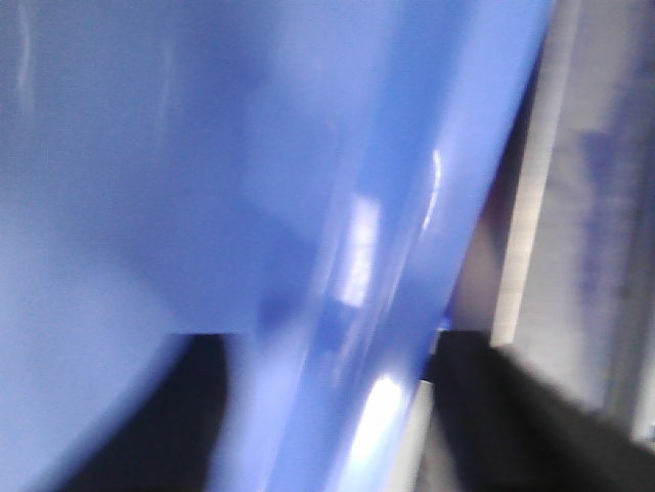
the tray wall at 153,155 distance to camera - 136 mm
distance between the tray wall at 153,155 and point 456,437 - 101 mm
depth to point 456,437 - 88 mm
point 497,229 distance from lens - 155 mm
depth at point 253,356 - 146 mm
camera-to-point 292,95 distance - 133 mm
